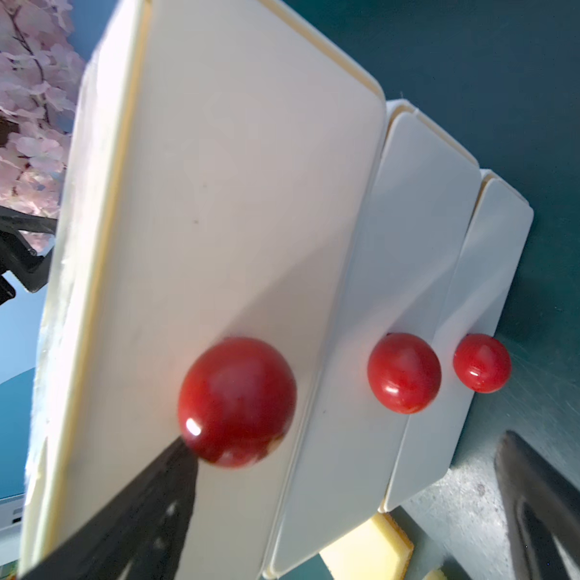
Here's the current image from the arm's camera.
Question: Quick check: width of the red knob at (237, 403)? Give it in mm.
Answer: Roughly 31 mm

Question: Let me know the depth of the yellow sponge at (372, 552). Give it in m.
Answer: Roughly 0.250 m

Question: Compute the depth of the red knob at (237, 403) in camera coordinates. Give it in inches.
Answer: Roughly 3.3 in

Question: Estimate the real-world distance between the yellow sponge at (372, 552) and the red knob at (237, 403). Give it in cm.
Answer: Roughly 24.2 cm

